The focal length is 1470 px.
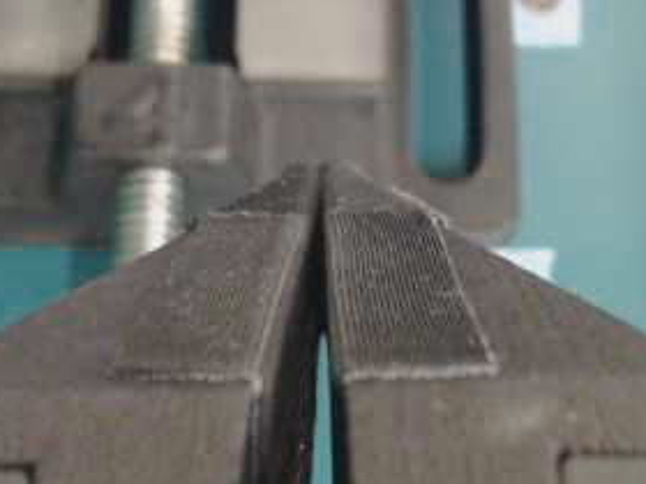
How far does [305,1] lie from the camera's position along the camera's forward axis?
312 mm

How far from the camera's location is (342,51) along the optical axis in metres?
0.308

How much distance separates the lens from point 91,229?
311 mm

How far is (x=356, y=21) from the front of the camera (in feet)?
1.021

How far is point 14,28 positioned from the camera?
12.14 inches

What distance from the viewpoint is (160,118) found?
0.281m

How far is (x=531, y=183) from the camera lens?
33.3cm

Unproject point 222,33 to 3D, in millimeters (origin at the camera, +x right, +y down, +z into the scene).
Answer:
(-23, -48, 338)

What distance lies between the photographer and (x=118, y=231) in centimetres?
28.5

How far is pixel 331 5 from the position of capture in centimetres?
31.2
